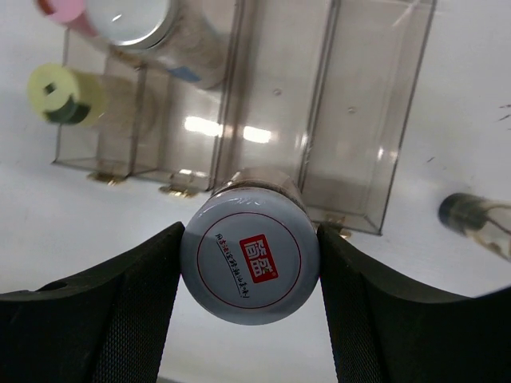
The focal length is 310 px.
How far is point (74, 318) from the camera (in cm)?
6.3
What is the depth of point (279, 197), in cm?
12.4
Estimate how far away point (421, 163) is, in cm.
32.6
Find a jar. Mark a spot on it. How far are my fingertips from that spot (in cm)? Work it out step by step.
Where the fingertips would meet: pixel (250, 229), depth ≈ 14.9 cm
Jar: pixel (251, 247), depth ≈ 12.4 cm
Forward = object depth - fingertip depth = 12.4 - 14.9 = -2.5 cm
Right of the fingertips ≈ 0.1 cm
Down from the fingertips ≈ 0.4 cm
Total distance = √(forward² + right² + down²) = √((-2.5)² + 0.1² + 0.4²) = 2.5 cm
